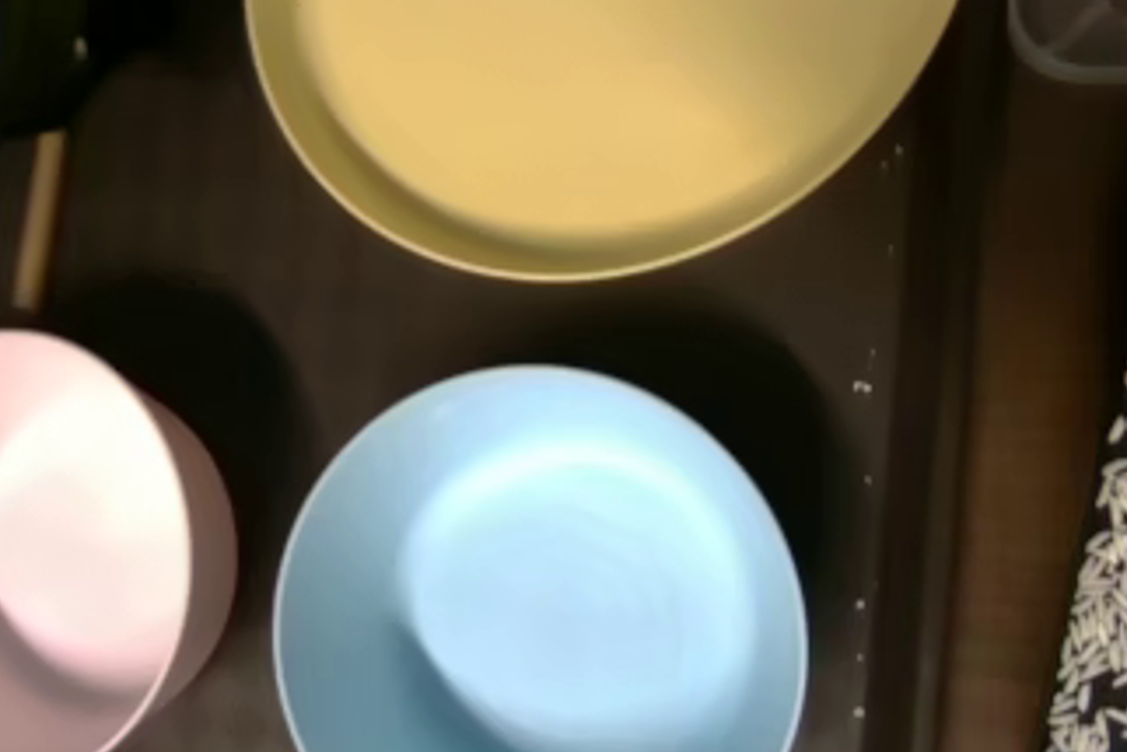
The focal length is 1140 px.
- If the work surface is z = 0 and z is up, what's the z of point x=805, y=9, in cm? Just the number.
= 0.0
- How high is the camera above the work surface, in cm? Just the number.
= 28.9
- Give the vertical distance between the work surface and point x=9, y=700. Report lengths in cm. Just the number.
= 1.7
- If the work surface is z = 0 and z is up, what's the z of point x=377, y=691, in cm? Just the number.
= 2.1
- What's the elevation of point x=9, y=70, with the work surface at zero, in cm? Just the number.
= 8.4
